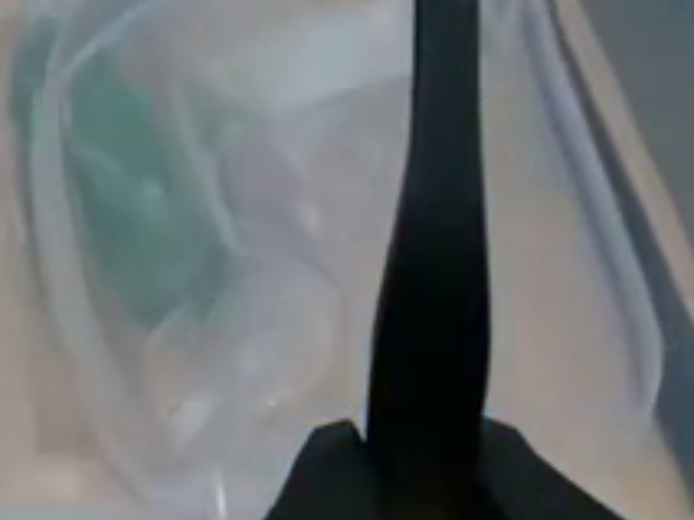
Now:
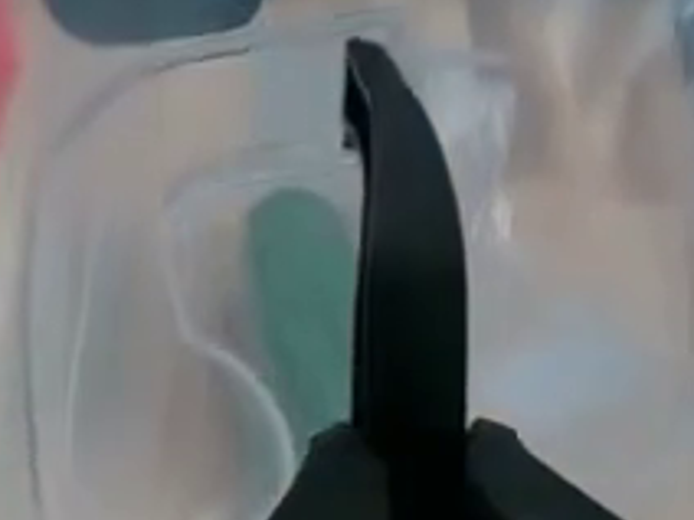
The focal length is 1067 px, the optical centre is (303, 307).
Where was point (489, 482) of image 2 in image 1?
on the gripper
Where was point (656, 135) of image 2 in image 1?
out of view
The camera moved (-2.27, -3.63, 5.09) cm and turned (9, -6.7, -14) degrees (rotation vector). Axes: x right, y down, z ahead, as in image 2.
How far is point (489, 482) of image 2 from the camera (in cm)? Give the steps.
Match in image 1: it moves with the camera, so can't triangulate
Estimated depth ~ 9.1 cm
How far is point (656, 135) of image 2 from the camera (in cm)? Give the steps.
Match in image 1: out of view, so can't triangulate
Estimated depth ~ 45.6 cm
